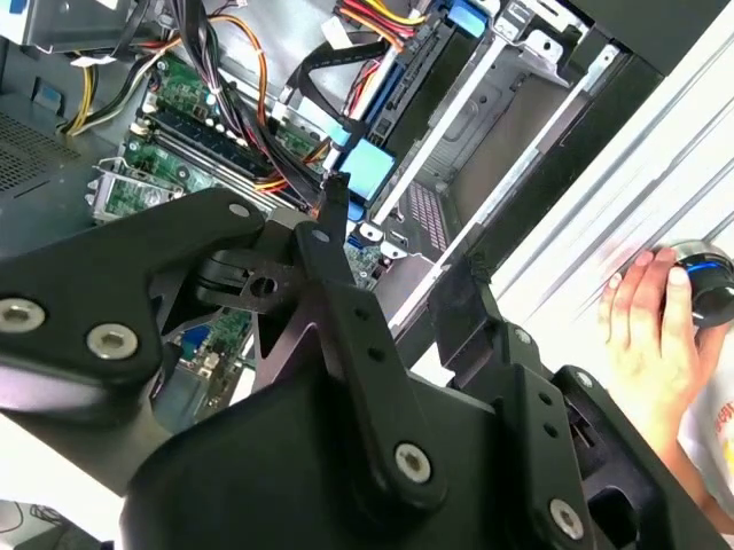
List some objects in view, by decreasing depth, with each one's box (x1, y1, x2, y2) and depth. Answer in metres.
green motherboard: [209, 311, 251, 351], 0.466 m
green motherboard: [344, 242, 382, 290], 0.416 m
green motherboard: [104, 134, 224, 218], 0.388 m
black cable bundle: [85, 55, 153, 124], 0.355 m
green motherboard: [157, 55, 320, 157], 0.351 m
black cable bundle: [171, 0, 320, 205], 0.267 m
black cable bundle: [110, 0, 151, 58], 0.265 m
black cable bundle: [281, 31, 389, 126], 0.252 m

